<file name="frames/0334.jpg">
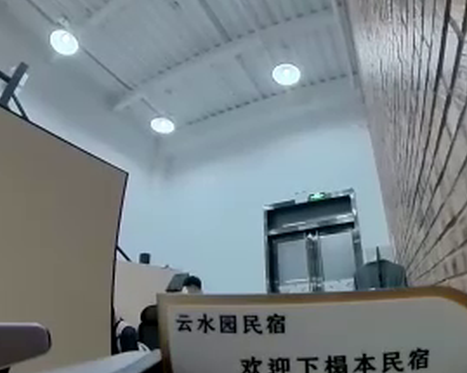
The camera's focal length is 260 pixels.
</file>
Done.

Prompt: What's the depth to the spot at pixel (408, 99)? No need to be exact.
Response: 0.7 meters

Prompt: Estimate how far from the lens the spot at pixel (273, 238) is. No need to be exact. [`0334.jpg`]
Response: 4.8 meters

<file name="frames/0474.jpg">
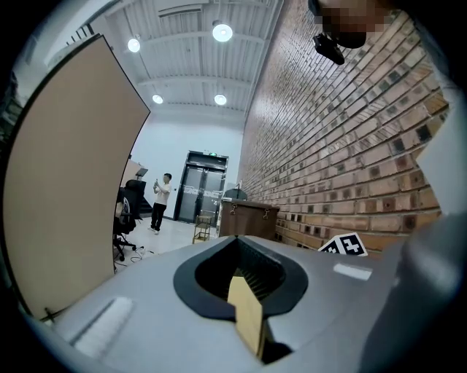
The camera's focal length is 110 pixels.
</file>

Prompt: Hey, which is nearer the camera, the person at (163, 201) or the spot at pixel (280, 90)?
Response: the spot at pixel (280, 90)

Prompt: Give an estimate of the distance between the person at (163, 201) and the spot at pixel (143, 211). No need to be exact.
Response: 1.5 meters

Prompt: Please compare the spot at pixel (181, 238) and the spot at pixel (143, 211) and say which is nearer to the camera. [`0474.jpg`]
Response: the spot at pixel (181, 238)

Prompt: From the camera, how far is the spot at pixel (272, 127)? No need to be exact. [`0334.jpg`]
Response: 5.7 meters

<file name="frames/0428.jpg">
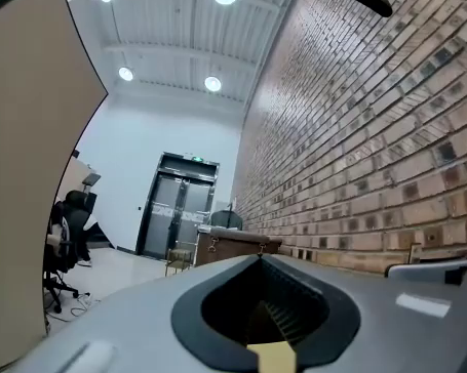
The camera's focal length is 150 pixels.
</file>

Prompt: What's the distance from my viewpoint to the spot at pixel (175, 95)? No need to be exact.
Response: 5.0 meters

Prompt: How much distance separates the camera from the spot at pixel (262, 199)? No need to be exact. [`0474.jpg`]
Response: 1.4 meters

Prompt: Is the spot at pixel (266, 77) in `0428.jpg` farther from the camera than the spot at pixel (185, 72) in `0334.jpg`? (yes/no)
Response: no

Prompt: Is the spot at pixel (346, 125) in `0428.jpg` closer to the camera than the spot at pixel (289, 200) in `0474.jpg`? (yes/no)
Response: yes

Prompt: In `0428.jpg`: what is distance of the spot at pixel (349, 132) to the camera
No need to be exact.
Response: 0.5 meters

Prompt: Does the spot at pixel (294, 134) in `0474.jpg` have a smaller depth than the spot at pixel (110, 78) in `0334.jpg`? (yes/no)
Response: yes

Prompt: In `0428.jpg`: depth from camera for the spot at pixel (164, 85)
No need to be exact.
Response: 5.0 meters

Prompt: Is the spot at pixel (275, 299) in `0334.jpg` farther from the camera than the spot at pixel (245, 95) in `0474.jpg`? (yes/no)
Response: no

